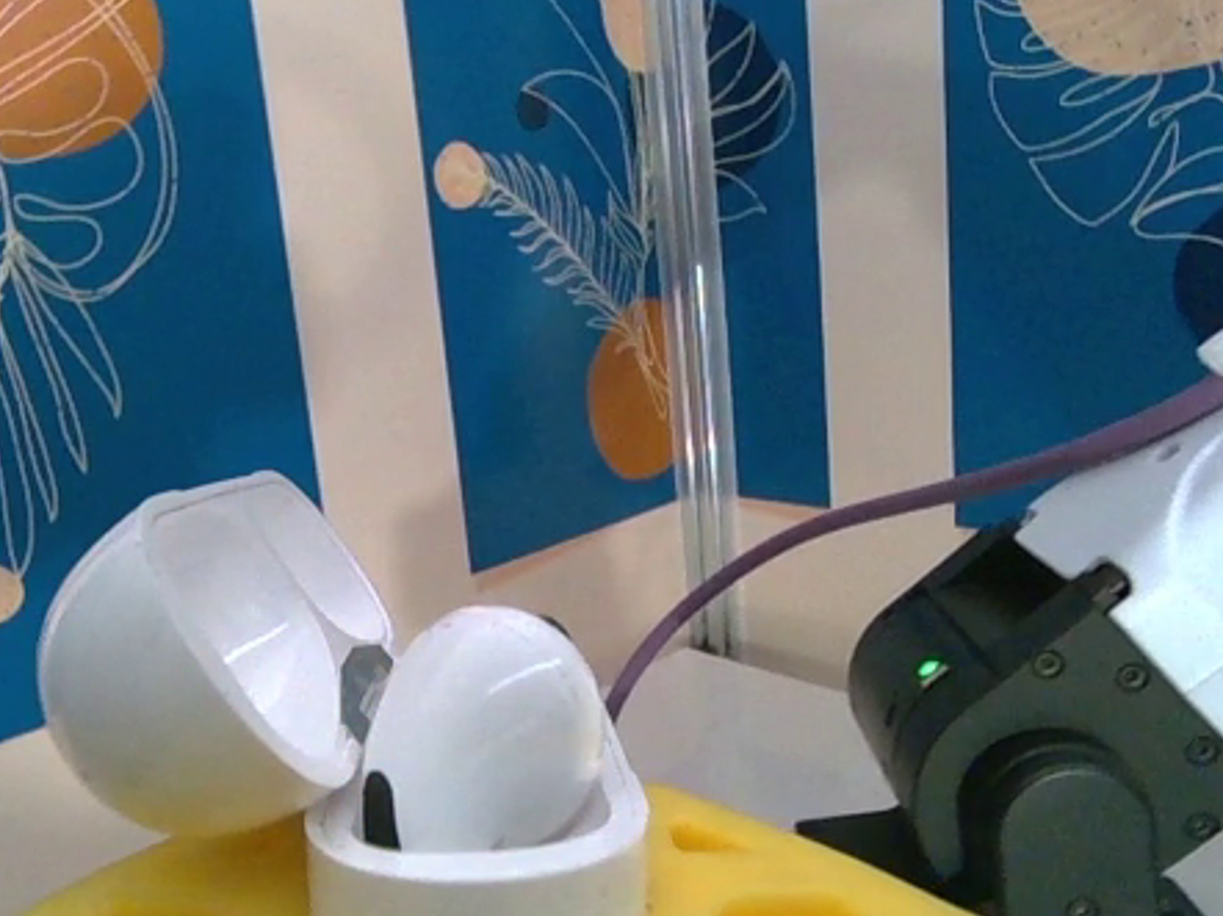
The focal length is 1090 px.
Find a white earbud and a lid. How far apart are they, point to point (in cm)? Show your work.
White earbud: at (482, 748), depth ≈ 6.8 cm
Lid: at (200, 637), depth ≈ 6.4 cm
Gap in the image plane ≈ 1.8 cm
Depth gap = 6.8 − 6.4 = 0.4 cm
Total distance = √(gap in the image plane² + depth gap²) = √(1.8² + 0.4²) = 1.8 cm
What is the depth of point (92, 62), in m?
0.648
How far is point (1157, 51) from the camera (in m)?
0.680
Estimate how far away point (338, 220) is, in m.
0.764
